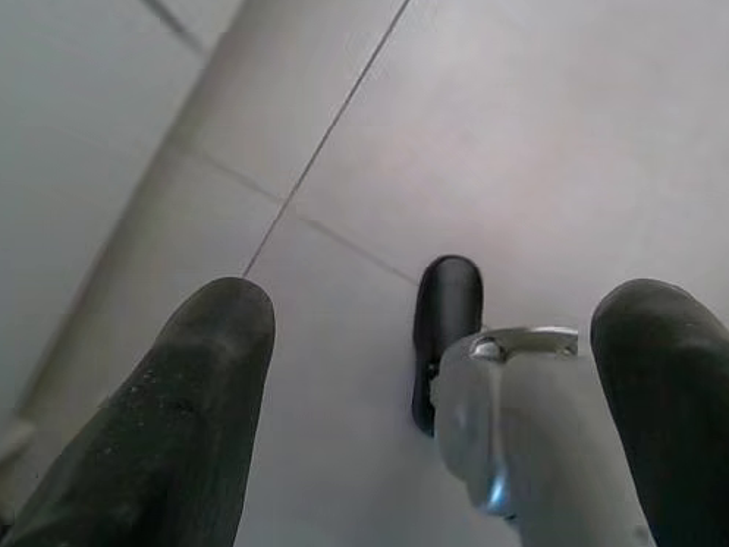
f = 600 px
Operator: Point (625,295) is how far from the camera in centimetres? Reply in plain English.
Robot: From the lens, point (625,295) is about 9.9 cm away.
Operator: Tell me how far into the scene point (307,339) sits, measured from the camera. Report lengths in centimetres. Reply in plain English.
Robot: Relative to the camera, point (307,339) sits at a depth of 63.6 cm.
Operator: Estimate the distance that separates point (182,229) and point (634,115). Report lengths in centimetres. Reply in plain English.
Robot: The estimated distance from point (634,115) to point (182,229) is 48.6 cm.
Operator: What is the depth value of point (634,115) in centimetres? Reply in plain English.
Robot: The z-distance from the camera to point (634,115) is 61.2 cm.
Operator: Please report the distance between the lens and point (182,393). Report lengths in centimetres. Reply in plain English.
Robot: Point (182,393) appears at a camera distance of 6.8 cm.
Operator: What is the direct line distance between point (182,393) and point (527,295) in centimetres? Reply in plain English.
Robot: Measured in 3D, the distance from point (182,393) to point (527,295) is 59.0 cm.
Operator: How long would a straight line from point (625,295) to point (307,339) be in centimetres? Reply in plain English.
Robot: distance from point (625,295) to point (307,339) is roughly 55.2 cm
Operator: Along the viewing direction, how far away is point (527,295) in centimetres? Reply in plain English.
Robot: Point (527,295) has a depth from the camera of 62.5 cm.
